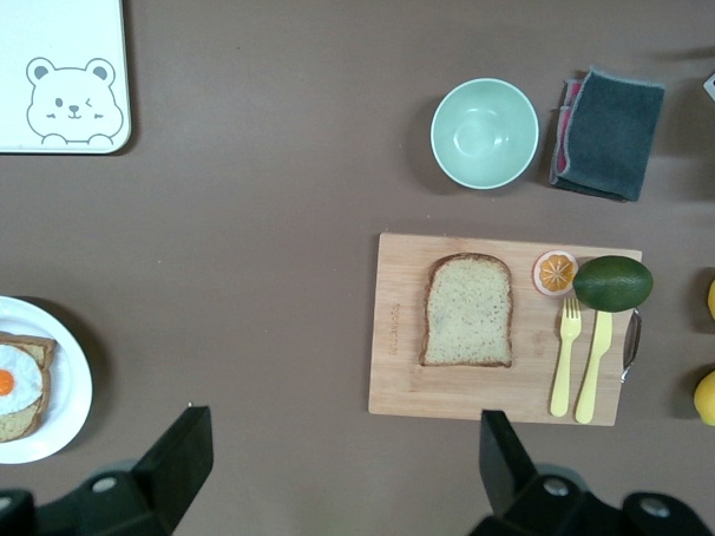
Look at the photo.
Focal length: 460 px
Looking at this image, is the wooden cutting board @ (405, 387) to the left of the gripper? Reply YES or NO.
NO

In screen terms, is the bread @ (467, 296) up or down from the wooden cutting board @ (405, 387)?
up

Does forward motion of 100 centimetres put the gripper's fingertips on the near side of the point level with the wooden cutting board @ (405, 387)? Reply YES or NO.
NO

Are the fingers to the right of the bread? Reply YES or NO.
NO

